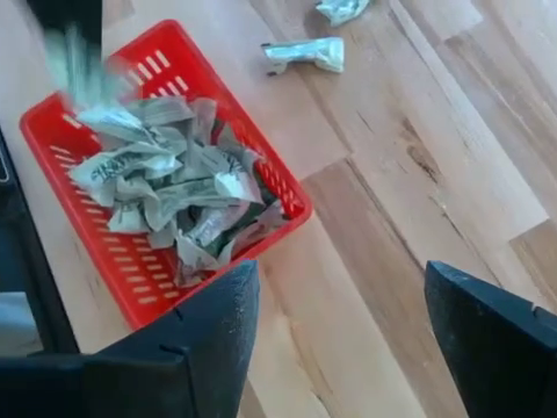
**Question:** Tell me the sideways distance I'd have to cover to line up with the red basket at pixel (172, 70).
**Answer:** 10.5 centimetres to the left

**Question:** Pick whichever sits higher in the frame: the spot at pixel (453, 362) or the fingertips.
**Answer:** the fingertips

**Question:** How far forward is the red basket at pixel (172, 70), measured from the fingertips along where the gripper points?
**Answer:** about 17.3 centimetres

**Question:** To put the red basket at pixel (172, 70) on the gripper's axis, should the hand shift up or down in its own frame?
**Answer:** up

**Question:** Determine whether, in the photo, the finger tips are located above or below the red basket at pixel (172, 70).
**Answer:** below

